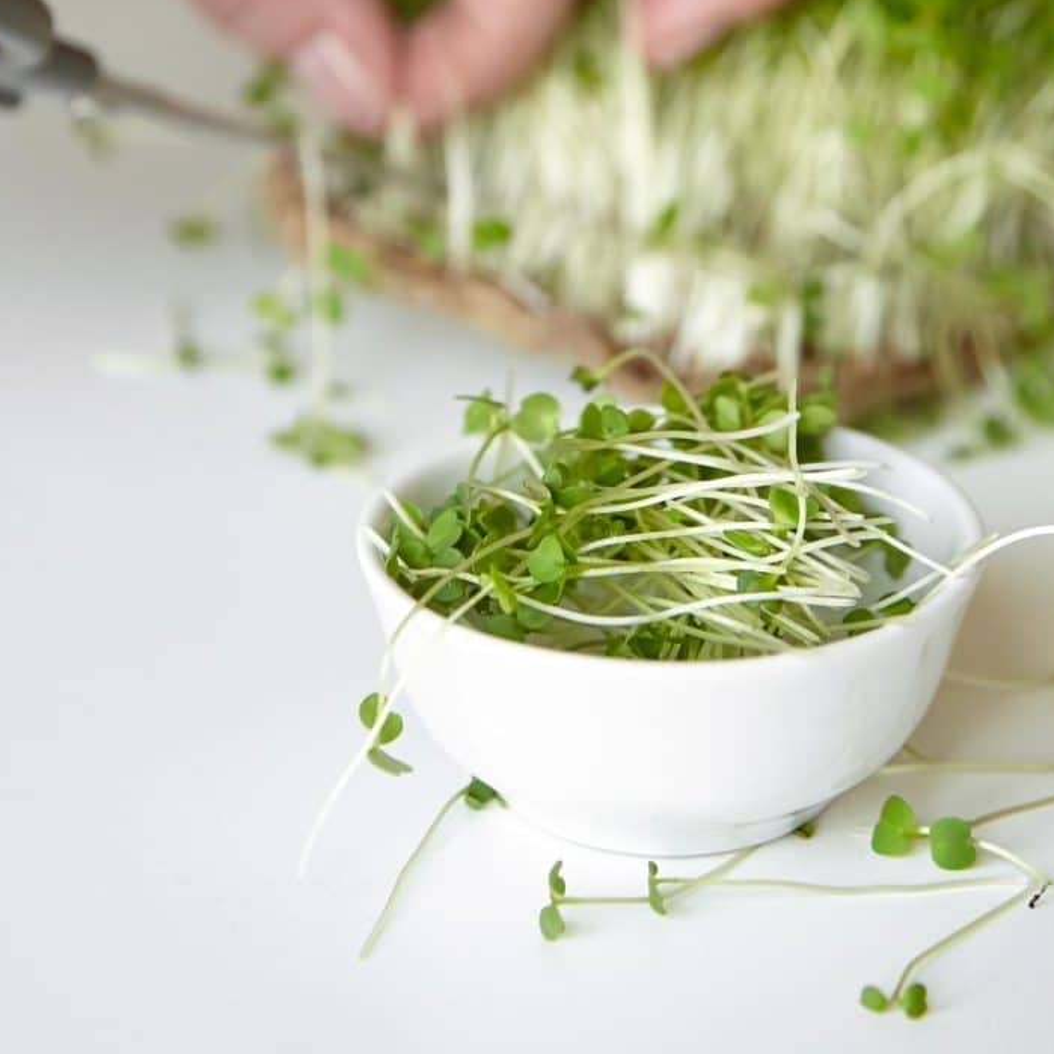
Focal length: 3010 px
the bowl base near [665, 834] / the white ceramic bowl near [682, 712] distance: 2.6 centimetres
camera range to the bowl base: 35.2 centimetres
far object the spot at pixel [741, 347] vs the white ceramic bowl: the spot at pixel [741, 347]
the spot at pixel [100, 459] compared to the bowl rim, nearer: the bowl rim
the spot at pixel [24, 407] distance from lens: 47.5 centimetres
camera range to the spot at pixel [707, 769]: 33.8 centimetres
